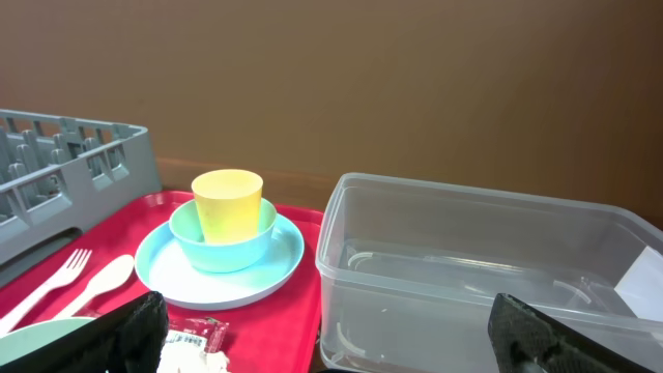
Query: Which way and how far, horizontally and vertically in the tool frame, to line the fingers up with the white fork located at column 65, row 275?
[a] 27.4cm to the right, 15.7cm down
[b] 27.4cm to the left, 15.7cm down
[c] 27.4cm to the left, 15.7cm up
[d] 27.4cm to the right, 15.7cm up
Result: b
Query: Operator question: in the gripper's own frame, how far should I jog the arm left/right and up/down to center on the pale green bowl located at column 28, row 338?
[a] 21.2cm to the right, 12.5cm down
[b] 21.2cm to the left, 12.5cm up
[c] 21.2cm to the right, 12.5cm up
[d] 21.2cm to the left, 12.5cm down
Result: d
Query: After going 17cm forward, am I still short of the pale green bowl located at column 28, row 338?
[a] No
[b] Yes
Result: a
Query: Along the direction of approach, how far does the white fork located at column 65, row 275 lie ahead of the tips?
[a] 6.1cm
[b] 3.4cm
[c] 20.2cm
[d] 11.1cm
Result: c
